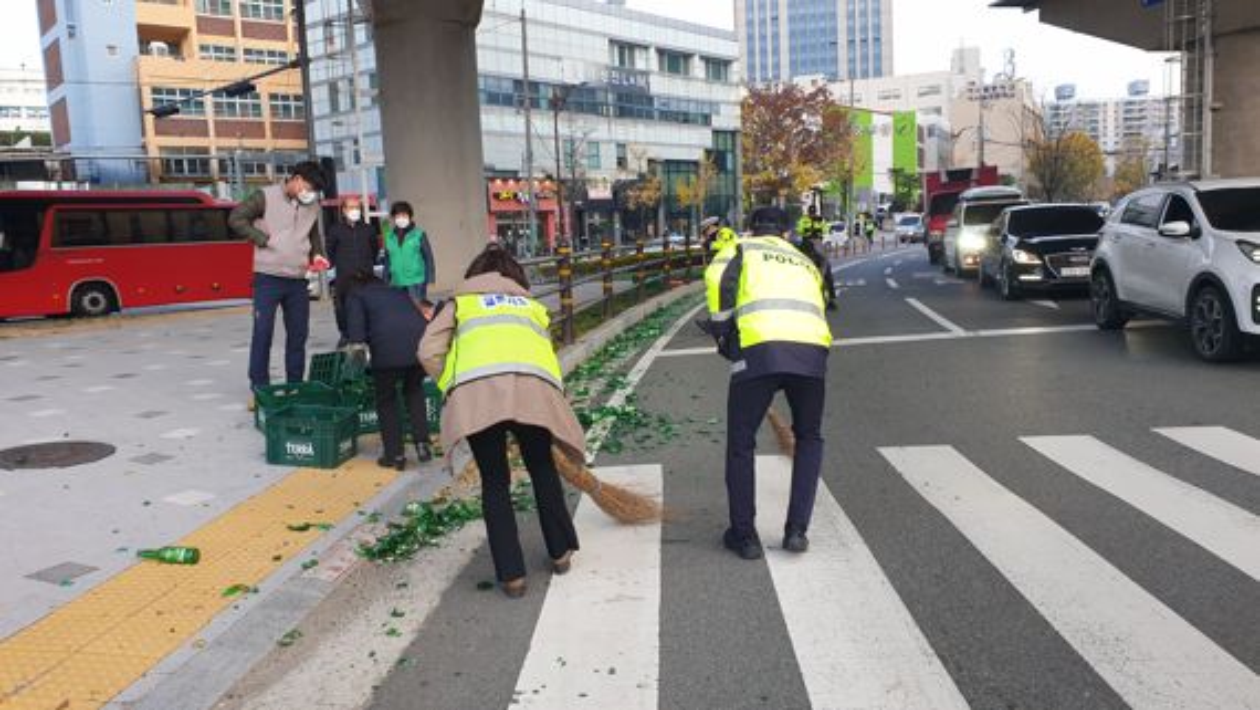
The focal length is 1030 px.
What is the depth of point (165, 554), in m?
5.131
